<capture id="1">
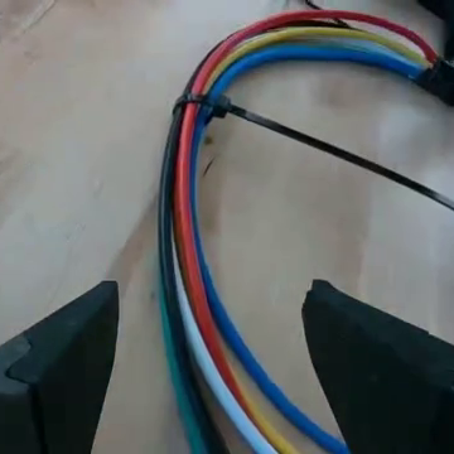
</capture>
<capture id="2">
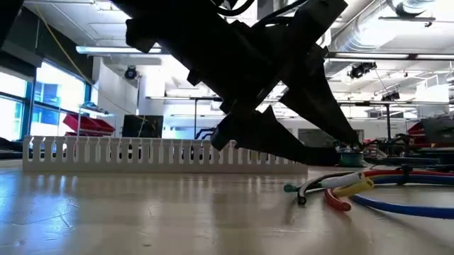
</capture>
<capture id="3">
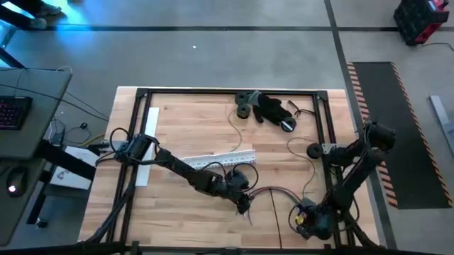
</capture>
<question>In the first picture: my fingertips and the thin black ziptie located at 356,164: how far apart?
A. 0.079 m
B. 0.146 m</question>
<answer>B</answer>
